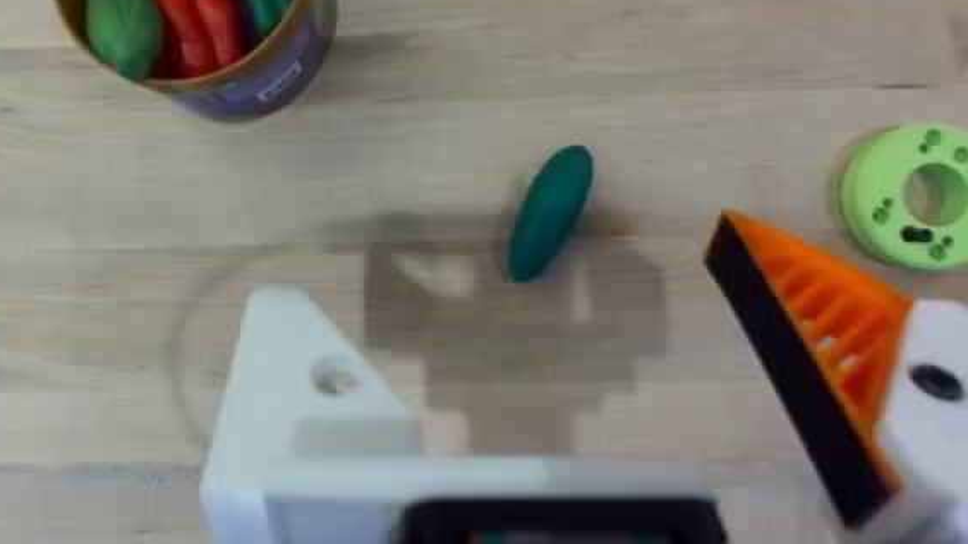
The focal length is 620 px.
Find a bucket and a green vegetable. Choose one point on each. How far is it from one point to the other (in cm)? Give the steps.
Bucket: at (196, 12), depth ≈ 35.2 cm
Green vegetable: at (550, 211), depth ≈ 37.5 cm
Offset across the image ≈ 23.3 cm
Depth offset = 37.5 - 35.2 = 2.3 cm
Straight-line distance = sqrt(offset across the image^2 + depth offset^2) = sqrt(23.3^2 + 2.3^2) = 23.4 cm
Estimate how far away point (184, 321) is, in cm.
41.1
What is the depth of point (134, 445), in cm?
39.6
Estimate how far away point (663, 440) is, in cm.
38.8
